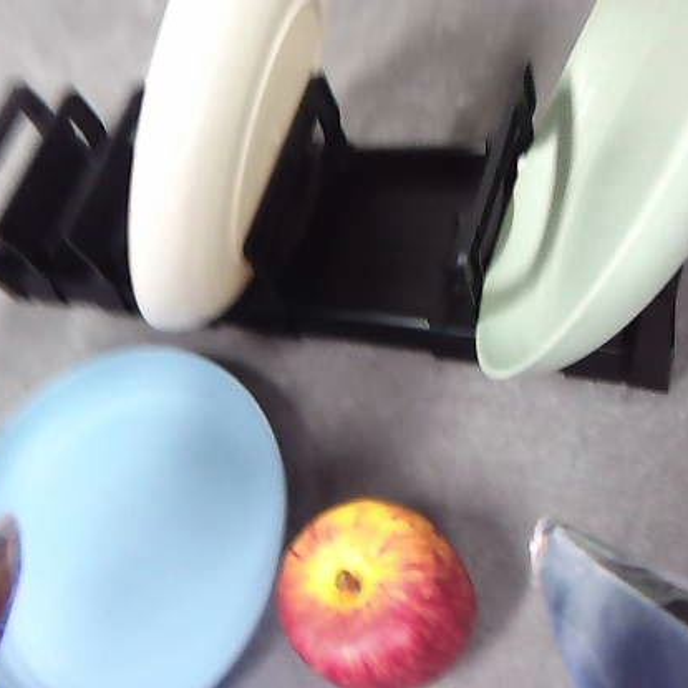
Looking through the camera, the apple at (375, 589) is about 269mm away.
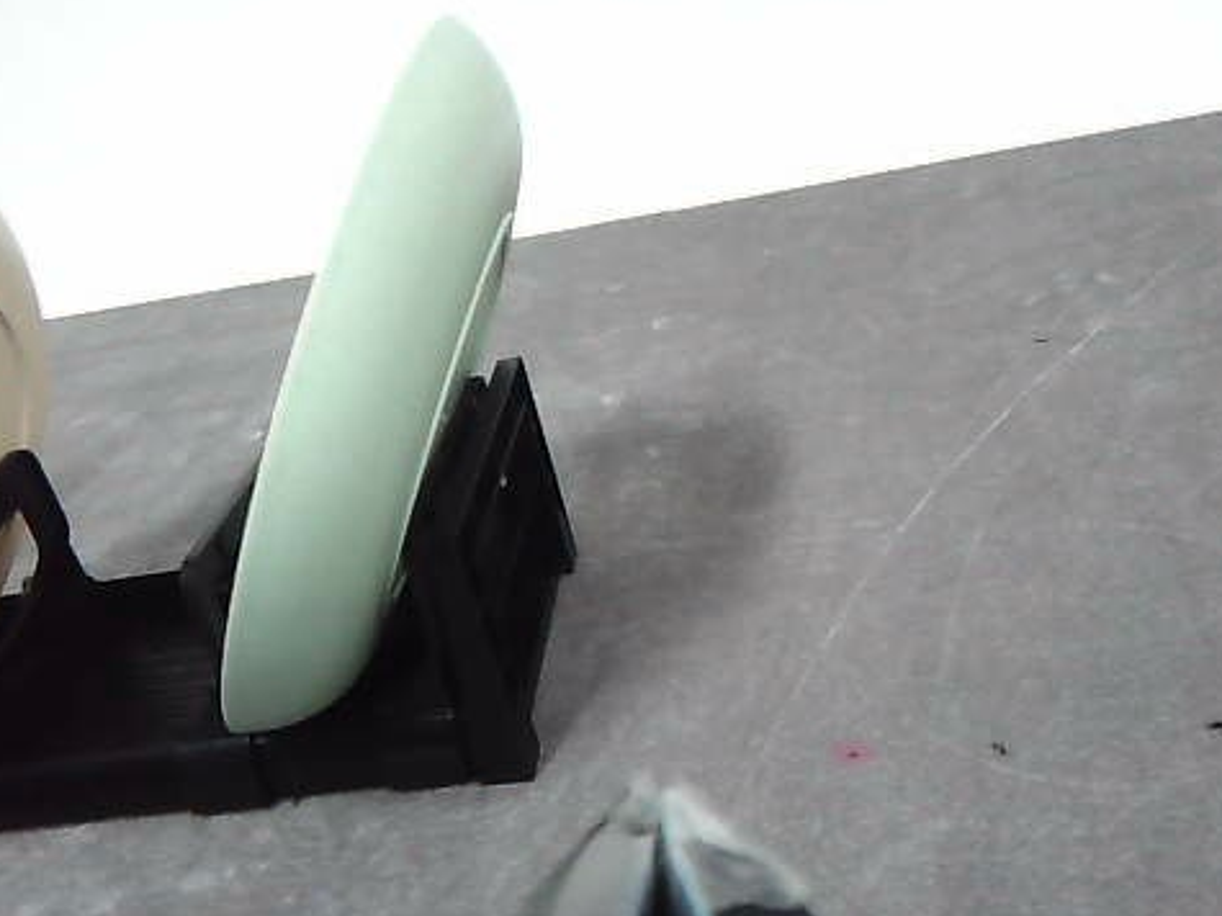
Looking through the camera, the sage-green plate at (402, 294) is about 238mm away.
